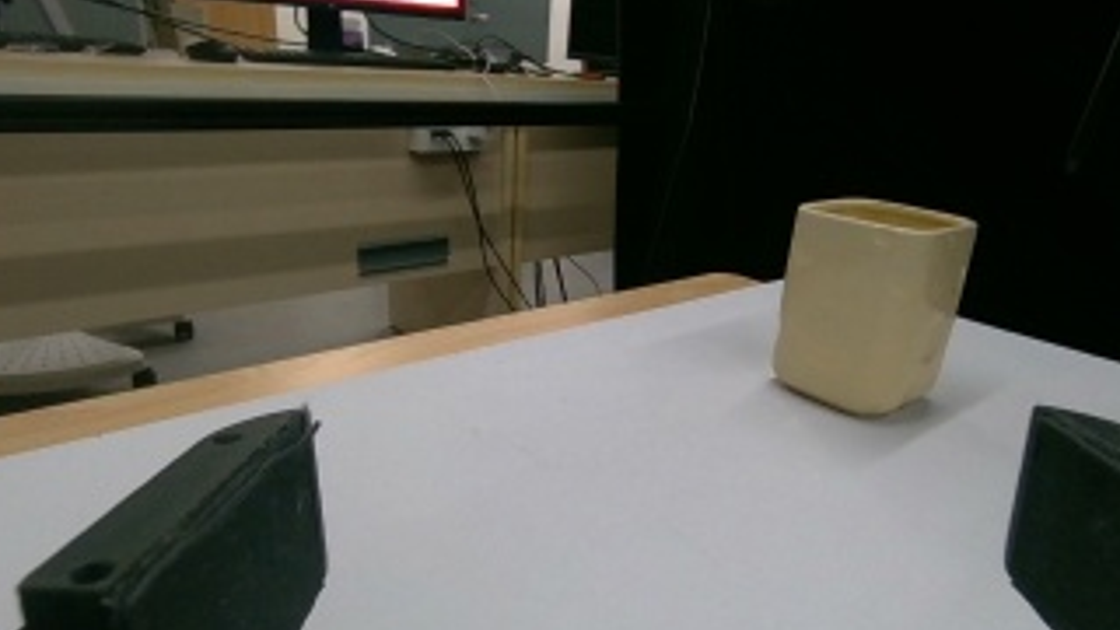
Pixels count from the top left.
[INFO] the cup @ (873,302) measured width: 0.096 m
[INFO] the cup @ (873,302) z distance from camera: 0.405 m
